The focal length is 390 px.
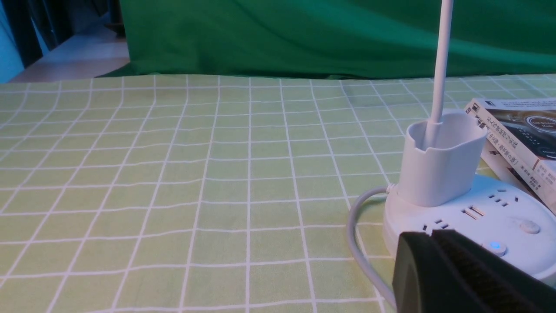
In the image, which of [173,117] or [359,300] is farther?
[173,117]

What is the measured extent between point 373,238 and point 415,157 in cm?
8.1

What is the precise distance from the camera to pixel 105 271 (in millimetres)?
321

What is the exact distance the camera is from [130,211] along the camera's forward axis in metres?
0.38

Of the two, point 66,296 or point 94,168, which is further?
point 94,168

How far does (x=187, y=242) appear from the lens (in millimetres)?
345

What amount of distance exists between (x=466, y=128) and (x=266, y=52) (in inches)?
15.13

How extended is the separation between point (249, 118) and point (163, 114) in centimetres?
12.4

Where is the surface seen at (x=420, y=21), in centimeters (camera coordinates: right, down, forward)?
(21.8, -21.6, 61.0)

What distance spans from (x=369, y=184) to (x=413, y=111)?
0.19 metres

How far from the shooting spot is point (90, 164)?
0.46m

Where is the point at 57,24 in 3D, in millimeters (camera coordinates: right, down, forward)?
(-744, -457, 1319)

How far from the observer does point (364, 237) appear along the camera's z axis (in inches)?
13.43

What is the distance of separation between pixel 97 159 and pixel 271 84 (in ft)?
0.95

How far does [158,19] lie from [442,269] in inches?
24.66

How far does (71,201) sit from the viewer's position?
0.40 metres

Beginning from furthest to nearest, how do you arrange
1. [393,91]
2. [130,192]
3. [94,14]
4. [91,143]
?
[94,14]
[393,91]
[91,143]
[130,192]

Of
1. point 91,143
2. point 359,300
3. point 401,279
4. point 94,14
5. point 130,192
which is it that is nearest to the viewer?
point 401,279

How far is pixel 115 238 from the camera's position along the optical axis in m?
0.35

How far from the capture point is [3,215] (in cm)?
38.6

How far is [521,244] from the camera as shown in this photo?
0.28 m

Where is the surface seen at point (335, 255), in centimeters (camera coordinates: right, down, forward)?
(4.6, 7.8, 32.5)

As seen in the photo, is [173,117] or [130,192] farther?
[173,117]
